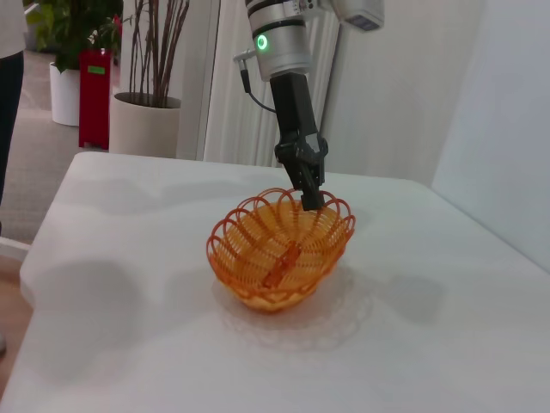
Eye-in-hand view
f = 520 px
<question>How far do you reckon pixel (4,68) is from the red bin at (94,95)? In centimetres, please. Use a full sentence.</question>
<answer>The direct distance between pixel (4,68) and the red bin at (94,95) works out to 225 cm.</answer>
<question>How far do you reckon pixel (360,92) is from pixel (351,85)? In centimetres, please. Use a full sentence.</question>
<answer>The direct distance between pixel (360,92) and pixel (351,85) works out to 9 cm.</answer>
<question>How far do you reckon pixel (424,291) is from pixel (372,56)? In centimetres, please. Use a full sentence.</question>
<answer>The direct distance between pixel (424,291) and pixel (372,56) works out to 114 cm.</answer>
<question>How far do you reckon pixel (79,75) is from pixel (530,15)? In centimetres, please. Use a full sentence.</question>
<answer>The direct distance between pixel (79,75) and pixel (530,15) works out to 327 cm.</answer>
